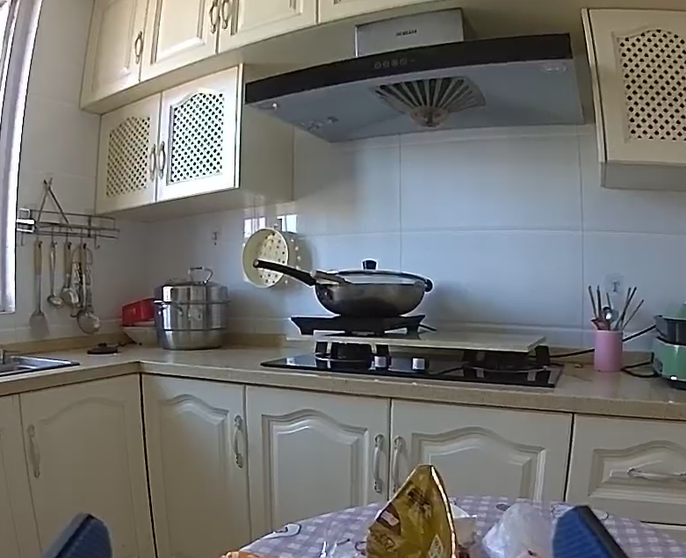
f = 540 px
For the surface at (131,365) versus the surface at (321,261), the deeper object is the surface at (321,261).
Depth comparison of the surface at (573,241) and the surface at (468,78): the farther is the surface at (573,241).
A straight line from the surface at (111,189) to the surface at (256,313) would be 0.78 m long.
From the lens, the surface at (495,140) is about 1.67 m away.
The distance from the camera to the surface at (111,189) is 2.03 m.
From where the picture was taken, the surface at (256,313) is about 2.04 m away.
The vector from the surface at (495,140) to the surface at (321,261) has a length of 0.74 m.
